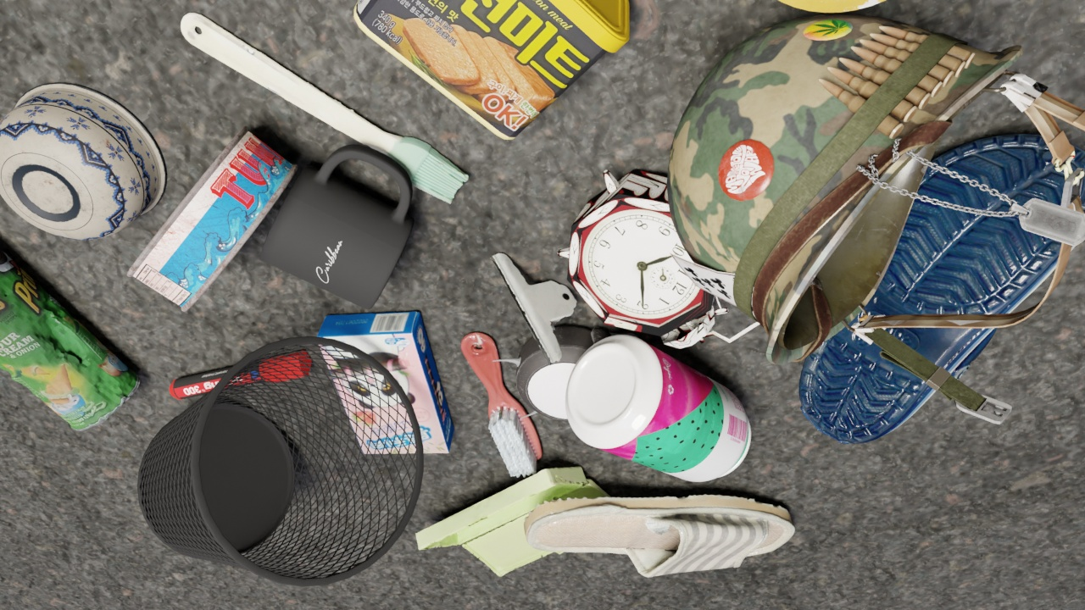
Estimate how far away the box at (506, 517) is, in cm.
81.1
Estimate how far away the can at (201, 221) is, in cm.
54.5
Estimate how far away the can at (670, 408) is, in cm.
63.0
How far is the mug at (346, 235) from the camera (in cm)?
57.1
